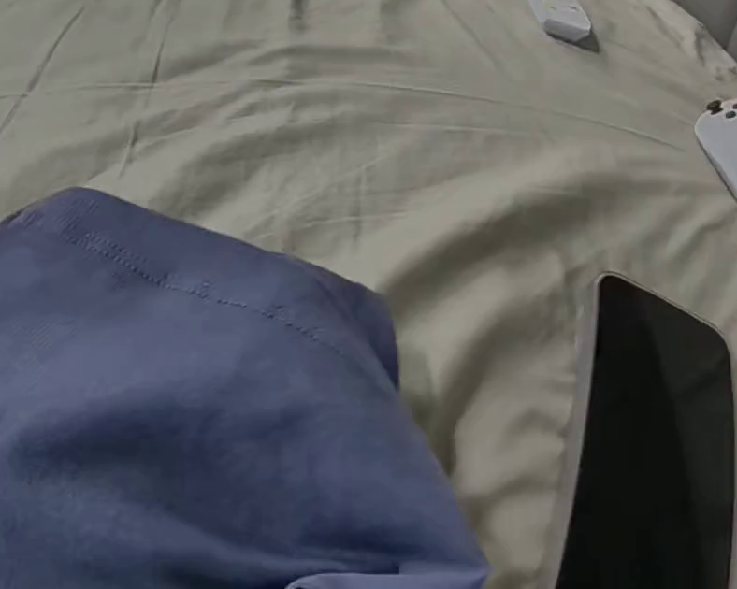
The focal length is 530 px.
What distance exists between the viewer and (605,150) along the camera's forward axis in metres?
0.298

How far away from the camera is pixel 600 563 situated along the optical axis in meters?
0.143

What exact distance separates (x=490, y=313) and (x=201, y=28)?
264mm

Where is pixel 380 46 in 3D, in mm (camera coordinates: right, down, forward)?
(11, -161, 325)

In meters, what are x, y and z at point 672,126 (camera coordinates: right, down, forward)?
(0.228, -0.131, 0.352)

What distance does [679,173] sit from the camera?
307mm

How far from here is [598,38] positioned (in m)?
0.426

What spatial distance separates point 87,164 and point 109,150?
1.3cm

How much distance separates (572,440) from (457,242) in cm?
9.2

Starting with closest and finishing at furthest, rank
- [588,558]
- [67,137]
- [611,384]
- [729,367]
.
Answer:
1. [588,558]
2. [611,384]
3. [729,367]
4. [67,137]

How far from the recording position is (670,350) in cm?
20.2

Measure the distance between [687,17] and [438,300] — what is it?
640mm

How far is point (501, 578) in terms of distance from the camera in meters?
0.140

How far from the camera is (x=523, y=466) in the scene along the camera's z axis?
164 mm

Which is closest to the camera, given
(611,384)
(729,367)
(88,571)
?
(88,571)

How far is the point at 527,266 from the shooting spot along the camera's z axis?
8.66 inches

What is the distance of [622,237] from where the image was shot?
0.819 ft

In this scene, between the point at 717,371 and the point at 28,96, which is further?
the point at 28,96

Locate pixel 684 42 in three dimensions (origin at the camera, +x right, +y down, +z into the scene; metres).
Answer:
(0.355, -0.289, 0.495)

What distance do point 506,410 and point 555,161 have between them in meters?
0.160

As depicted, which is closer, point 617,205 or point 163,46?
point 617,205

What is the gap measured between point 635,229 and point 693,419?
10.8cm

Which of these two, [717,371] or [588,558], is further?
[717,371]
